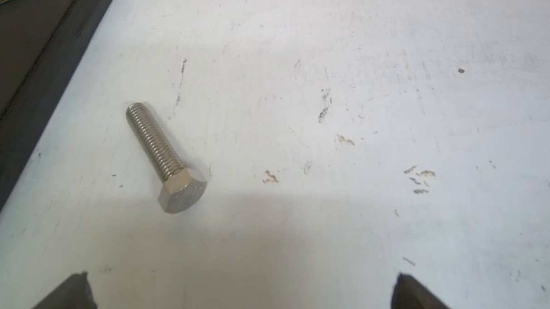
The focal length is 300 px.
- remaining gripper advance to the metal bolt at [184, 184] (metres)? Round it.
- roughly 0.05 m
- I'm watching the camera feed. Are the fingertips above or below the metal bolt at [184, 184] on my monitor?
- below
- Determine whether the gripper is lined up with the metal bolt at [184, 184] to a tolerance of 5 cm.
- yes
